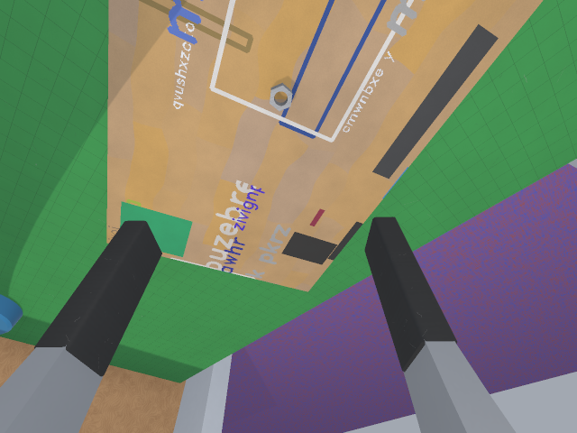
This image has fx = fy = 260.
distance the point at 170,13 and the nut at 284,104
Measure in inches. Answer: 3.6 inches
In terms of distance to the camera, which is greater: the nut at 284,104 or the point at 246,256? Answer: the point at 246,256
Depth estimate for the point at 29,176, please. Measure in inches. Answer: 9.5 inches
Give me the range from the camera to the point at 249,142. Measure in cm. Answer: 22.3 centimetres
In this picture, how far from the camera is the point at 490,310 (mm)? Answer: 2028 millimetres
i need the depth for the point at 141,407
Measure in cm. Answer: 49.6 centimetres
